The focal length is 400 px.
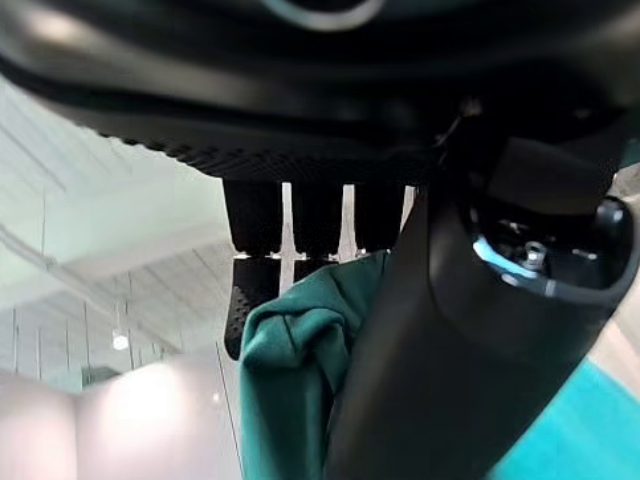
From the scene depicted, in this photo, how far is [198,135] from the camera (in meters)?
0.07

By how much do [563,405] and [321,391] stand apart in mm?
57

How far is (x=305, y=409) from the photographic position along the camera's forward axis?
0.297 ft

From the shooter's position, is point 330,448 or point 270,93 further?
point 330,448

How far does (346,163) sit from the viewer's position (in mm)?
87

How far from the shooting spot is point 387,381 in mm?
66

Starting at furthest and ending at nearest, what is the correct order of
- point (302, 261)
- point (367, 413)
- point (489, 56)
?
point (302, 261) → point (367, 413) → point (489, 56)

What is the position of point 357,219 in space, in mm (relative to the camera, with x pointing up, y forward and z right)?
(7, 140, 13)

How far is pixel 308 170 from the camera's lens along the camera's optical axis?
9.0cm

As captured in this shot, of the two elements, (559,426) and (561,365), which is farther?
(559,426)

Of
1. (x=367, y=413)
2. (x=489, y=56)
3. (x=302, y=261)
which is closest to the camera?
(x=489, y=56)

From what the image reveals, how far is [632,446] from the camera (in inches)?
3.27

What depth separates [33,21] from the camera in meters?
0.05

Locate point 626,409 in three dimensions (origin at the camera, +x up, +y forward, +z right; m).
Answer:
(-0.042, 0.091, 0.076)

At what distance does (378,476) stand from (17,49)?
3.40 inches

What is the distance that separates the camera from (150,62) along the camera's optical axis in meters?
0.06

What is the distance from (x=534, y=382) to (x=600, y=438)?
4.7 cm

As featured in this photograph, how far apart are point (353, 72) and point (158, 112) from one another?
2.8cm

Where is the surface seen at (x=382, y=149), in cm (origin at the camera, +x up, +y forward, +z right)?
(1.4, 6.4, 1.0)

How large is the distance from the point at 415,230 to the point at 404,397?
0.03 m

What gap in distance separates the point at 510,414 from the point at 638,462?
4.9 centimetres

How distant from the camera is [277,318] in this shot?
0.308 ft
